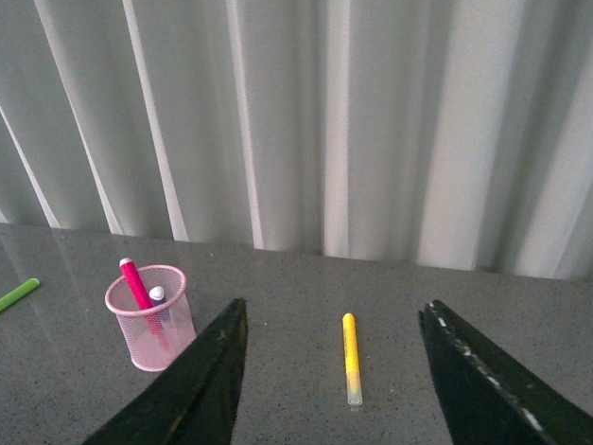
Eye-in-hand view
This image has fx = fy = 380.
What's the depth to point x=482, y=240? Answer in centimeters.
It's 62.6 centimeters away.

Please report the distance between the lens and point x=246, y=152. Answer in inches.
Close to 23.9 inches.

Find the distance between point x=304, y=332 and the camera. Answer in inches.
It's about 19.8 inches away.

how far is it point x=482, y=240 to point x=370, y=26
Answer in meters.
Around 0.384 meters.

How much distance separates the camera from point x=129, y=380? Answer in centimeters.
The camera is 44.2 centimeters from point x=129, y=380.

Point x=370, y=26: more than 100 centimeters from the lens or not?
no

